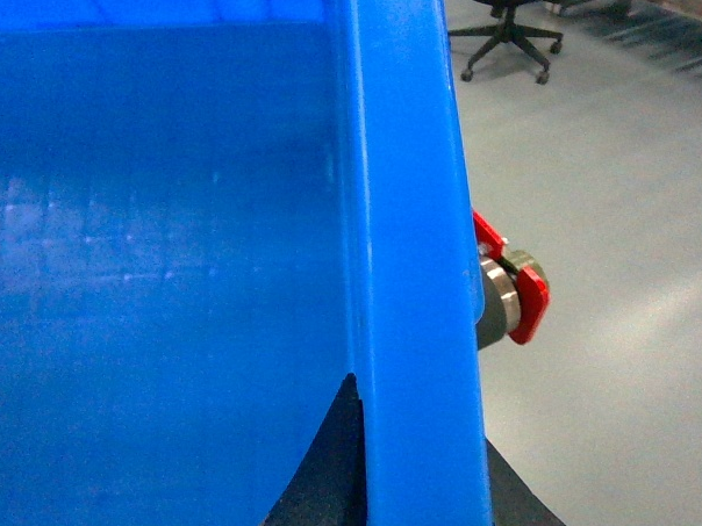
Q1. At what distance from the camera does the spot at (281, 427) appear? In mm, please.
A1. 210 mm

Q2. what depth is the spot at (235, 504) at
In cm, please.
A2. 20.2 cm

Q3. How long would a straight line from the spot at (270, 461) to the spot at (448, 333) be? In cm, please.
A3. 16.9 cm

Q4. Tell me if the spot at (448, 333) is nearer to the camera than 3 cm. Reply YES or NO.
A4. NO

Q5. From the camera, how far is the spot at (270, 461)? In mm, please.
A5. 206 mm

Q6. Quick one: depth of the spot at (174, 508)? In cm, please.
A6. 20.2 cm

